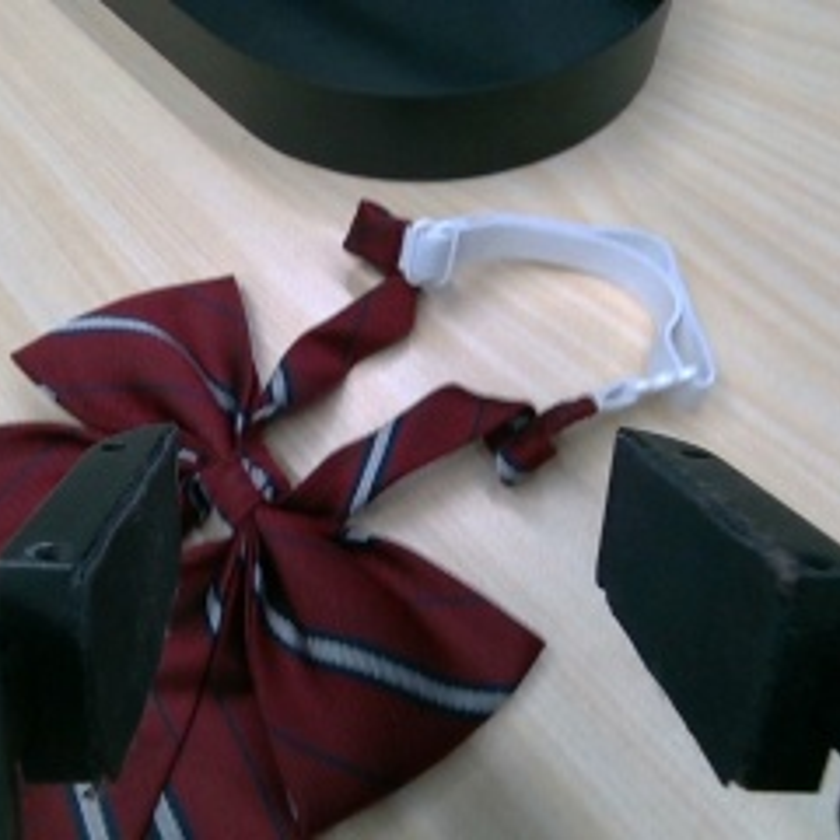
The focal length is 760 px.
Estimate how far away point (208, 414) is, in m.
0.17
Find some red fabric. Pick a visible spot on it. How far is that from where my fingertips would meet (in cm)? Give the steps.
Where the fingertips would meet: at (377, 464), depth: about 11.2 cm
Red fabric: at (348, 659), depth: about 14.1 cm
Forward = object depth - fingertip depth = 14.1 - 11.2 = 2.9 cm
Right of the fingertips: about -0.3 cm
Down from the fingertips: about 3.8 cm
Straight-line distance = sqrt(forward^2 + right^2 + down^2) = sqrt(2.9^2 + (-0.3)^2 + 3.8^2) = 4.8 cm
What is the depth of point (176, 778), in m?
0.14
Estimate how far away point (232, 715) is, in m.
0.15
